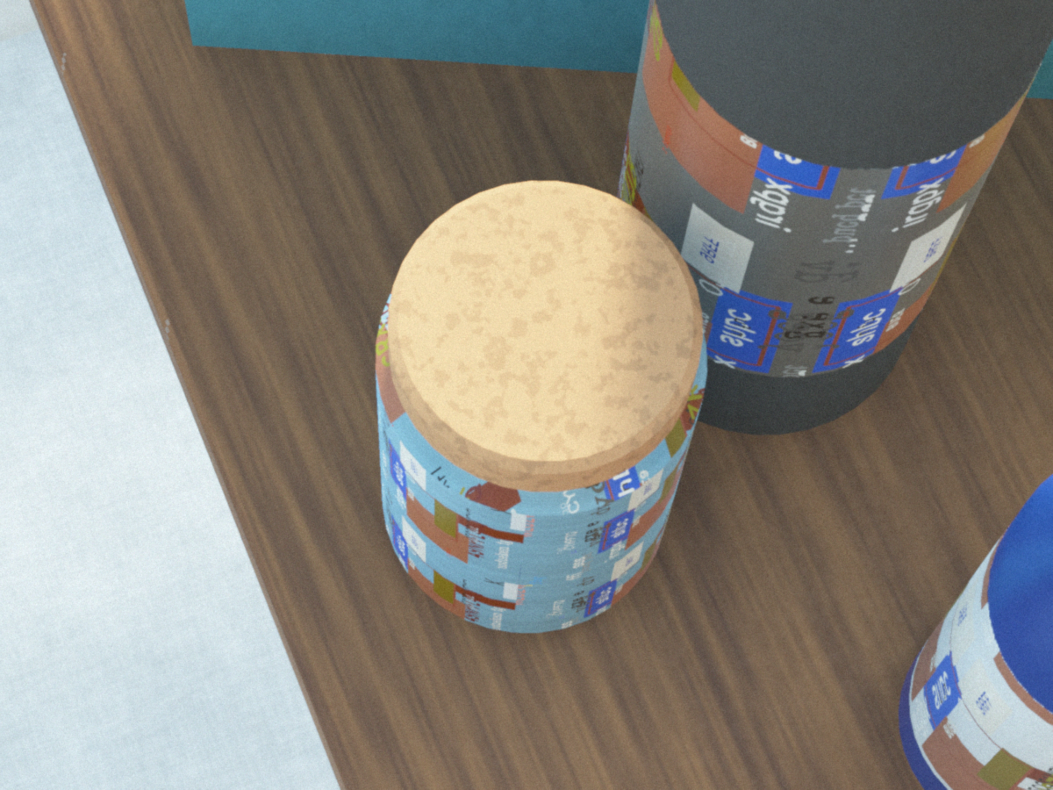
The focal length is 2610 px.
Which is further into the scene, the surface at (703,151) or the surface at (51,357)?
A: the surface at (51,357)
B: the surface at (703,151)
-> A: the surface at (51,357)
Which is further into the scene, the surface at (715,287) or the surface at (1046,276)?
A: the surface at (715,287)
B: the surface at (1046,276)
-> B: the surface at (1046,276)
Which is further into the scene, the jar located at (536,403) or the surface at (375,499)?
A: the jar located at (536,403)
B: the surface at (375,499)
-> B: the surface at (375,499)
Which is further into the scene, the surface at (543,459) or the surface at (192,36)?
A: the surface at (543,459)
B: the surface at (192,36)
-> B: the surface at (192,36)
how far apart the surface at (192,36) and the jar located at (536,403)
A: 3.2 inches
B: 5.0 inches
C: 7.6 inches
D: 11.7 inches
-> C: 7.6 inches
